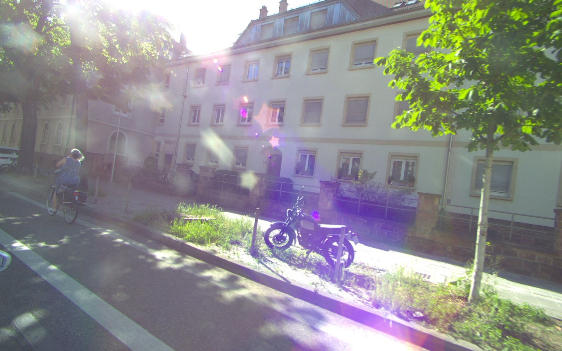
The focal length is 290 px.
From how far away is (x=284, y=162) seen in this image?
18026 millimetres

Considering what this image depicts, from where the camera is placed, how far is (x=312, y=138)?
55.9ft

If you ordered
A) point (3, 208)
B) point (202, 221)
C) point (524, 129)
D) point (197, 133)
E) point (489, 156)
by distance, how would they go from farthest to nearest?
point (197, 133) > point (3, 208) > point (202, 221) > point (524, 129) > point (489, 156)

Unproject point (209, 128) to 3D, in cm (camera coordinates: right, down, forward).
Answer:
(-555, -402, 2208)

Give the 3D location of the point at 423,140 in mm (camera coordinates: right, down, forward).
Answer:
(6713, -1961, 13682)

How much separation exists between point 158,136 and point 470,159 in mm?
23495

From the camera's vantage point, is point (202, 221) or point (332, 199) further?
point (332, 199)

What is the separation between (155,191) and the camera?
49.5 feet

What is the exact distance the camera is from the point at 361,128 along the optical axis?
15.4 metres

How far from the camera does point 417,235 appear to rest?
811cm

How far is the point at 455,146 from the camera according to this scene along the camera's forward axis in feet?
42.5

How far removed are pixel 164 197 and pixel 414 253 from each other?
11032 millimetres

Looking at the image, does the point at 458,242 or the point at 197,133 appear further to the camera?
the point at 197,133

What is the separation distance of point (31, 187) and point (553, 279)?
55.5 ft

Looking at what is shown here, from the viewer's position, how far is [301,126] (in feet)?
57.6

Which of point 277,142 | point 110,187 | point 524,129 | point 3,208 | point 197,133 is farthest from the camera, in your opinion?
point 197,133

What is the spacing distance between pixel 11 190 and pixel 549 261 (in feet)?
56.2

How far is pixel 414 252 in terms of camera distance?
792 cm

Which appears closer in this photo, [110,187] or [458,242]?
[458,242]

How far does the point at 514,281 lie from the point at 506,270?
2.64ft

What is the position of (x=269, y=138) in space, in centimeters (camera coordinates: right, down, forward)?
(-86, -282, 1883)

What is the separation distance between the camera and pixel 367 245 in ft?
26.3

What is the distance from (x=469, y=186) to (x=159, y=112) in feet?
79.9
